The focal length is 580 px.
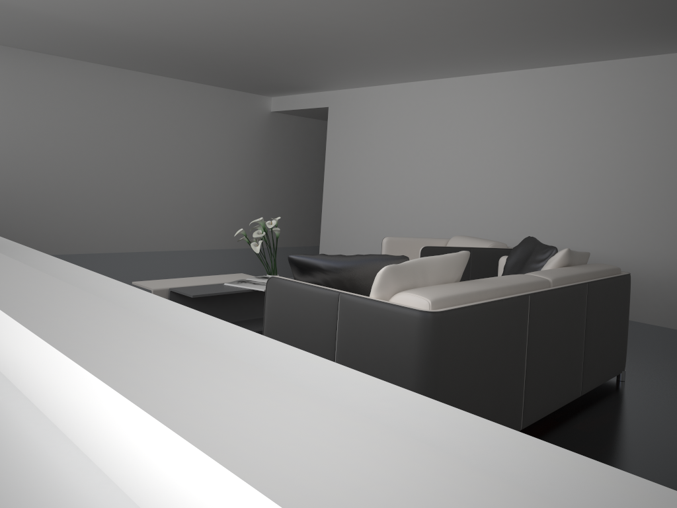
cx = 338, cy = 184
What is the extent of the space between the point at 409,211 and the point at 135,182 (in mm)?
3797

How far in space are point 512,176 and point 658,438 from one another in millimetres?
3943

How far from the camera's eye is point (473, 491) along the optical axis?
29 centimetres

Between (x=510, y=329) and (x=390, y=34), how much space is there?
3460 millimetres

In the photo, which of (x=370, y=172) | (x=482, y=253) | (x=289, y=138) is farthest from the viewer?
(x=289, y=138)

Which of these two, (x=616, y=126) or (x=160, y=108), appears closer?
(x=616, y=126)

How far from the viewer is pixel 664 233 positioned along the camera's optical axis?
5.32m

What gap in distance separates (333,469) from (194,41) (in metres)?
6.16

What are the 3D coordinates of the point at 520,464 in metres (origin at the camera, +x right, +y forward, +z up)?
(0.14, 0.46, -0.22)

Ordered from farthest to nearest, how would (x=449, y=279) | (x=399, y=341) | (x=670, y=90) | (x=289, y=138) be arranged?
(x=289, y=138) > (x=670, y=90) > (x=449, y=279) > (x=399, y=341)

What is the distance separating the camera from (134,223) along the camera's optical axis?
8.09 metres

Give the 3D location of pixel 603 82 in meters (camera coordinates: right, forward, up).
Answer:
(2.63, 5.78, 1.01)

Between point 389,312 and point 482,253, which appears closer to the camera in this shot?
point 389,312

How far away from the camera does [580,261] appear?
3592 mm

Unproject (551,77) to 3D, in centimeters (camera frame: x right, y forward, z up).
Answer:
(226, 618, 113)

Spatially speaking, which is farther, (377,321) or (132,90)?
(132,90)

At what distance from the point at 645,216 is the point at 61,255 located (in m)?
6.67

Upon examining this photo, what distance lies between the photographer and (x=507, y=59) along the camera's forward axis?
597cm

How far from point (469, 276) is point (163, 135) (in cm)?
528

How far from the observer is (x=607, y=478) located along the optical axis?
0.44 m

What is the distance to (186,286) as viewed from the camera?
410 cm

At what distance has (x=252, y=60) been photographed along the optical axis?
683cm

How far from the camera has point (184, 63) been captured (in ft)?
23.9
